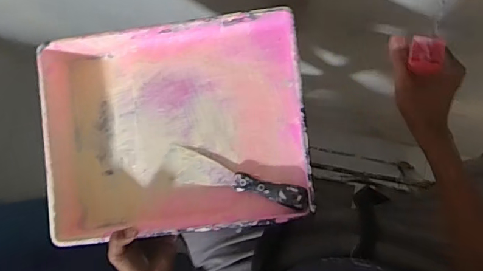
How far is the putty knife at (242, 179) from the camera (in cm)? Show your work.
Opposite edges: (175, 144), (308, 196)
True size across the view ≈ 19.2 cm
Size in the image = sqrt((308 - 175)^2 + (196 - 144)^2) = 143 px
Focal length ≈ 420 px
Depth = focal length * true size / size in the image = 420 * 19.2 / 143 = 56.4 cm
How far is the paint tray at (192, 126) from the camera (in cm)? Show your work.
Opposite edges: (43, 142), (303, 112)
True size across the view ≈ 37.4 cm
Size in the image = sqrt((303 - 43)^2 + (142 - 112)^2) = 262 px
Depth = focal length * true size / size in the image = 420 * 37.4 / 262 = 60.0 cm
